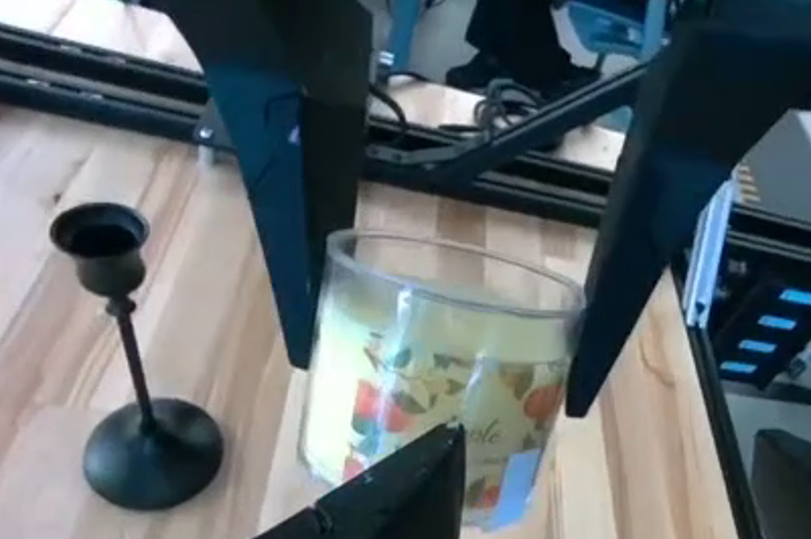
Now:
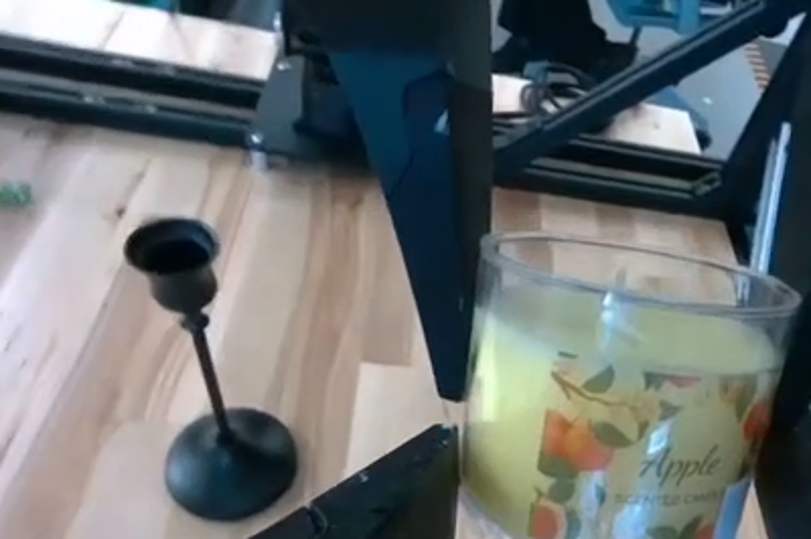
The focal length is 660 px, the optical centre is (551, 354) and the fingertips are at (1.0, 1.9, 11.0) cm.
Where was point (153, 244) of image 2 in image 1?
[80, 227]
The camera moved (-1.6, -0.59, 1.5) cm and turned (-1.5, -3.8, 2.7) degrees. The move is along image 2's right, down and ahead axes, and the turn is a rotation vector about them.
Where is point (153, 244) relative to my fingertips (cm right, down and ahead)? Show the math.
Match in image 1: (80, 227)
Lens distortion: small, but the shift is too small to rely on once the turn is undone
Depth: about 25.0 cm
Right of the camera = (x - centre x) * depth / focal length = (153 - 551) * 25.0 / 660 = -15.1 cm
Down from the camera = (y - centre y) * depth / focal length = (244 - 354) * 25.0 / 660 = -4.2 cm
Offset = (right, down, depth) - fingertips = (-15.1, -4.2, 25.0) - (1.0, 1.9, 11.0) = (-16.1, -6.1, 14.0) cm
Would the fingertips close on that exact spot? no
